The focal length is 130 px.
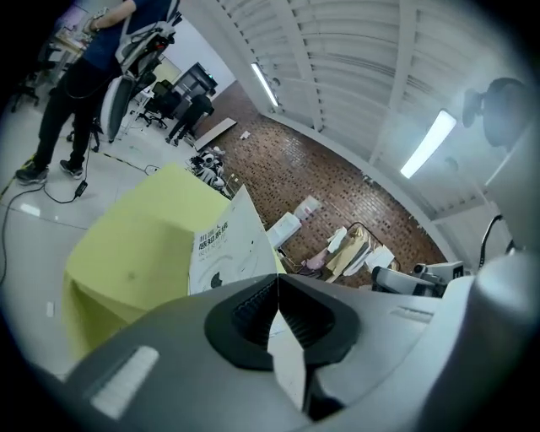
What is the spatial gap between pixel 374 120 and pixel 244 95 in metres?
5.797

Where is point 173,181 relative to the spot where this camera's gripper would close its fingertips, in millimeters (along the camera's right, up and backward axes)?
(-367, 167, -274)

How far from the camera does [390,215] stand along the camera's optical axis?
182.3 cm

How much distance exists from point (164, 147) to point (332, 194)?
11.901 ft

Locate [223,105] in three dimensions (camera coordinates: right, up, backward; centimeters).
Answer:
(-252.9, 547.9, -504.5)

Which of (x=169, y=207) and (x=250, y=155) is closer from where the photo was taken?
(x=169, y=207)

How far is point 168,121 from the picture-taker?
3.195 metres

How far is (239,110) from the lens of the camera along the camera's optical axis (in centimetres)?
427.3

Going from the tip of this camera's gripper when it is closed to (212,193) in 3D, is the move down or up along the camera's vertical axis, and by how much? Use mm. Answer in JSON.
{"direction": "up", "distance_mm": 152}

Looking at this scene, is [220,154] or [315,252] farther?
[220,154]

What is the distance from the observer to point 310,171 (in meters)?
2.604

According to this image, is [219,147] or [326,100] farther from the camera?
[219,147]

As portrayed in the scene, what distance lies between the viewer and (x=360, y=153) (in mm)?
2240

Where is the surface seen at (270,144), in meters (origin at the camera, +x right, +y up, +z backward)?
(-0.079, 1.851, -3.187)

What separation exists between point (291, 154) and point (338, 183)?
129.8cm

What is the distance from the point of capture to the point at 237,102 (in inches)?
179.28

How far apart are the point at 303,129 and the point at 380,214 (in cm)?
268.0

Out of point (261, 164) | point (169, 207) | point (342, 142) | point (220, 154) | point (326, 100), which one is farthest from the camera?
point (220, 154)

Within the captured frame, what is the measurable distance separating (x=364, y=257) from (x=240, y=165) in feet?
11.525

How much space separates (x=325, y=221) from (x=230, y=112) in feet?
18.627

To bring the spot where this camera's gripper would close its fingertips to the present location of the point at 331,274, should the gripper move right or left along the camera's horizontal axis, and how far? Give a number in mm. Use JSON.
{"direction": "right", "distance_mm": 817}

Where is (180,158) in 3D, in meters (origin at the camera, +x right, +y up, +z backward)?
(-2.090, 1.242, -2.363)

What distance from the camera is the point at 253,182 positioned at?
3.093 m

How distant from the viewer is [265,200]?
285.4cm

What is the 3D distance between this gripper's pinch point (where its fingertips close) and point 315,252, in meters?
2.352

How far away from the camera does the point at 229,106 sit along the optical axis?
184.46 inches

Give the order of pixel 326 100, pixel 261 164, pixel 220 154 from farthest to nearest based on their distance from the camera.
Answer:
pixel 220 154 → pixel 261 164 → pixel 326 100
